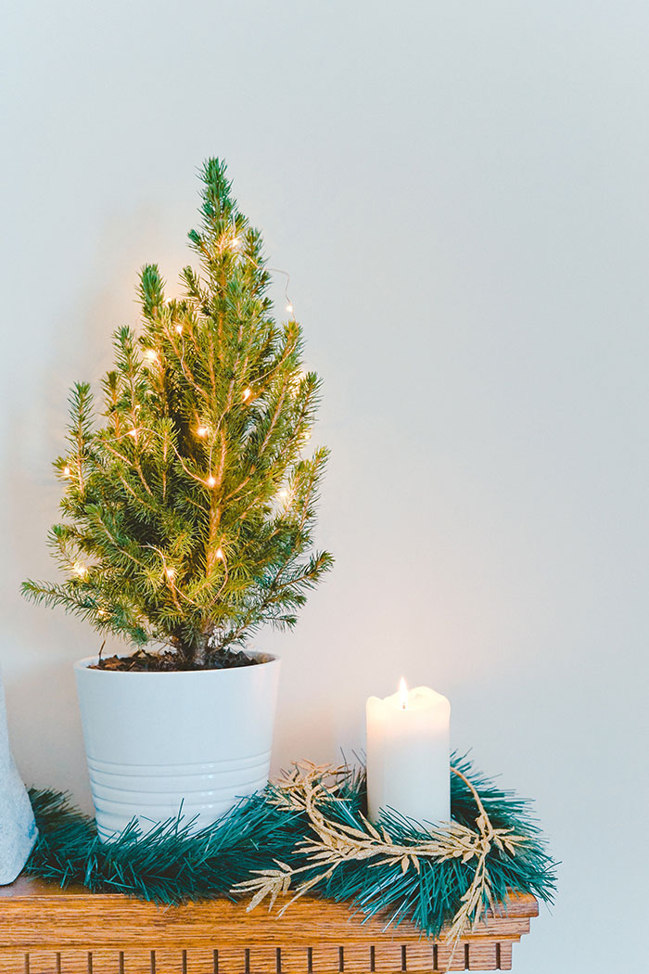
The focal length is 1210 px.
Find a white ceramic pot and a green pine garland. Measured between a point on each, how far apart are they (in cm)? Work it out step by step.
White ceramic pot: at (176, 740), depth ≈ 92.1 cm
Green pine garland: at (291, 850), depth ≈ 91.7 cm
Difference in the image plane ≈ 12.0 cm
Depth difference = 92.1 - 91.7 = 0.4 cm
Total distance = sqrt(difference in the image plane^2 + depth difference^2) = sqrt(12.0^2 + 0.4^2) = 12.0 cm
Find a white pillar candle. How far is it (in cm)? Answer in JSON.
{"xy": [409, 754], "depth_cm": 92.5}
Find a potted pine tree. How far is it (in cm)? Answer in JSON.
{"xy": [189, 529], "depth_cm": 95.4}
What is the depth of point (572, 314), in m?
1.129
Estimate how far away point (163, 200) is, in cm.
110.2
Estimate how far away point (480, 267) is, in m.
1.126
